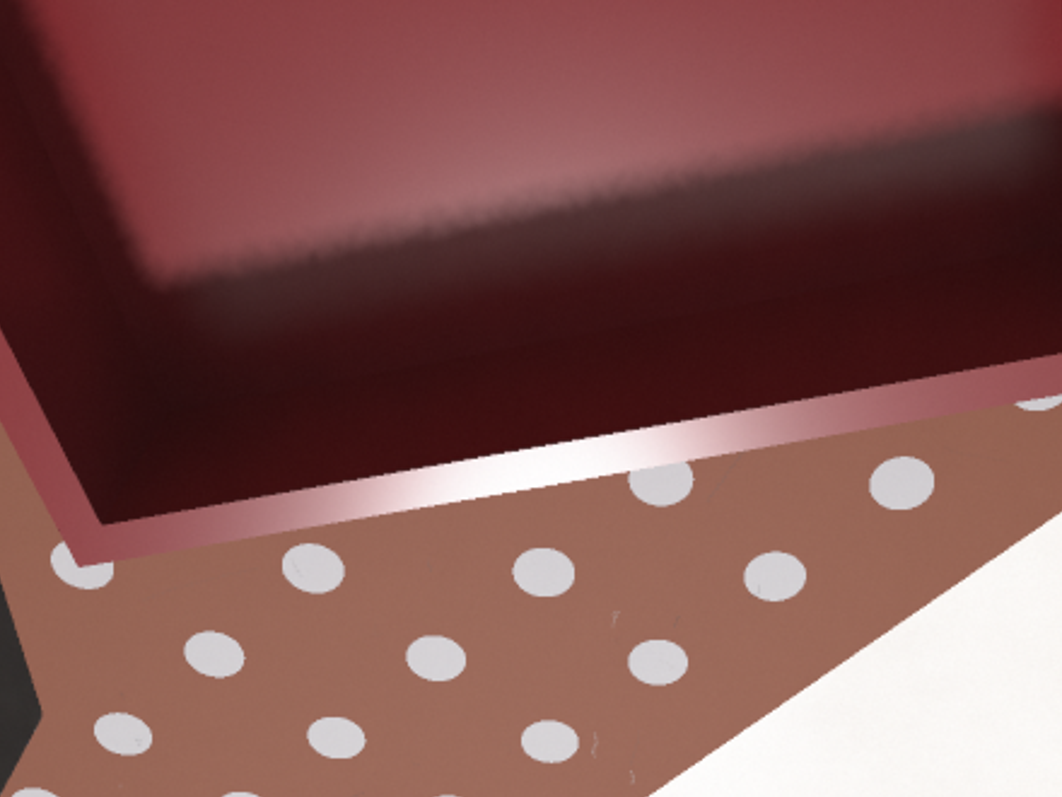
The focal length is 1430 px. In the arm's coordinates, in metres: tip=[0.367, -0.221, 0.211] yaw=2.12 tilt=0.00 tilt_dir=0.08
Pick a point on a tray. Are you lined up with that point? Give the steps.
Tray: at (522, 129)
Going straight down, the gripper lands at: (616, 72)
Offset right in the picture ≈ -0.015 m
Offset up in the picture ≈ -0.009 m
Picture right, in the arm's axes = (cos(yaw), sin(yaw)) = (cos(2.12), sin(2.12)) = (-0.522, 0.853)
Picture up, in the arm's axes = (-sin(yaw), cos(yaw)) = (-0.853, -0.522)
Move = offset right × picture right + offset up × picture up = -0.015 × (-0.522, 0.853) + (-0.009) × (-0.853, -0.522) = (0.016, -0.008) m
Target = tip + move = (0.367, -0.221) + (0.016, -0.008) = (0.383, -0.229) m
Length of the move = √(0.016² + (-0.008)²) = 0.018 m
Lined up (within 0.02 m)? 0.018 < 0.02, so yes
